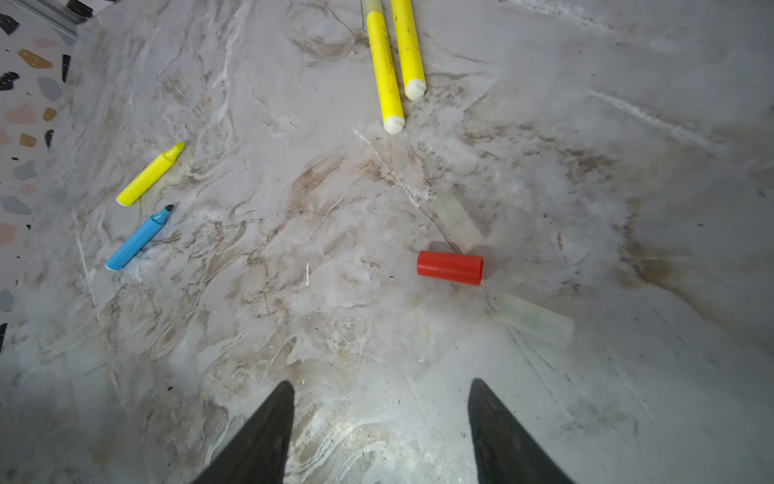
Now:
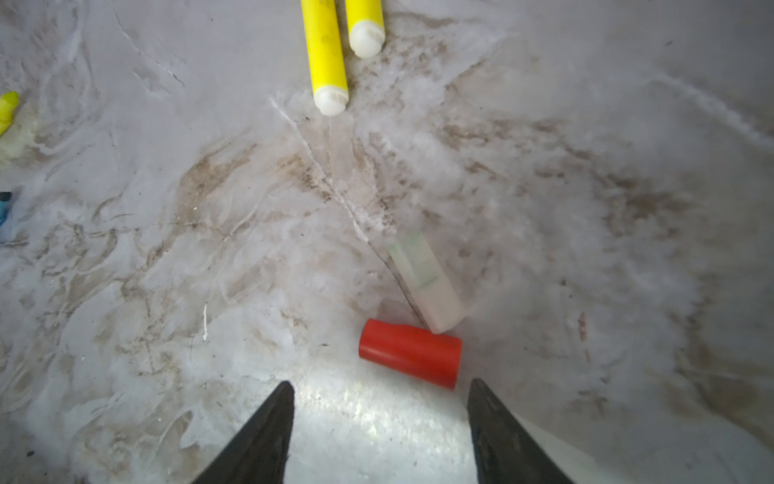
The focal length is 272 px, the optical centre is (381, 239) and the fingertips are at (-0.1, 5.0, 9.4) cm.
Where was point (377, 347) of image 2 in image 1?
[428, 264]
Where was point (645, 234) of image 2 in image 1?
[592, 180]
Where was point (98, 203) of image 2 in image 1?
[233, 206]
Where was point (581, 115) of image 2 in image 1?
[547, 118]
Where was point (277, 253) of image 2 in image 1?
[358, 221]
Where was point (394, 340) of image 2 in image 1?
[439, 259]
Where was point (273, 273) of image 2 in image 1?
[355, 235]
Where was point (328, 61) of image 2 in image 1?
[393, 103]
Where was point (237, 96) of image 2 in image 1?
[332, 130]
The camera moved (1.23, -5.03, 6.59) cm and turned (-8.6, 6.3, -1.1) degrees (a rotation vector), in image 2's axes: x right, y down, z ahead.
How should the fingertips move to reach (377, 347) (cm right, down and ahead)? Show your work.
Match in image 1: (428, 264)
Lens distortion: small
Corrected for the turn = (428, 264) rotated by (8.6, -6.3, 1.1) degrees = (397, 224)
Shift in y = 224 − 347 = -123 px
Pixels from centre = 224 − 239 = -15 px
Depth = (focal length × move down − pixels from centre × move ahead) ÷ shift = (272 × (-5.03) − (-15) × 6.59) ÷ (-123) = (-1368.16 − (-98.85)) ÷ (-123) = -1269.31 ÷ (-123) = 10.3 cm
Right of the camera ≈ -0.2 cm
Down from the camera ≈ 3.8 cm
From the fingertips = (right, down, depth) − fingertips = (-0.2, 3.8, 10.3) − (-0.1, 5.0, 9.4) = (-0.1, -1.2, 0.9) cm
Between the fingers? maybe
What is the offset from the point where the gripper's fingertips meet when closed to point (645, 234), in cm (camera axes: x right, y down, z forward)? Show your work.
Match in image 1: (592, 180)
Lens distortion: small
Corrected for the turn = (592, 180) rotated by (8.6, -6.3, 1.1) degrees = (557, 146)
Shift in x = 557 − 645 = -88 px
Pixels from centre = 557 − 381 = 176 px
Depth = (focal length × move right − pixels from centre × move ahead) ÷ shift = (272 × 1.23 − 176 × 6.59) ÷ (-88) = (334.56 − 1159.84) ÷ (-88) = -825.28 ÷ (-88) = 9.4 cm
Right of the camera = (x − centre x) × depth ÷ focal length = (645 − 381) × 9.4 ÷ 272 = 9.1 cm
Down from the camera = (y − centre y) × depth ÷ focal length = (234 − 239) × 9.4 ÷ 272 = -0.2 cm
From the fingertips = (right, down, depth) − fingertips = (9.1, -0.2, 9.4) − (-0.1, 5.0, 9.4) = (9.2, -5.2, 0.0) cm
Between the fingers? no
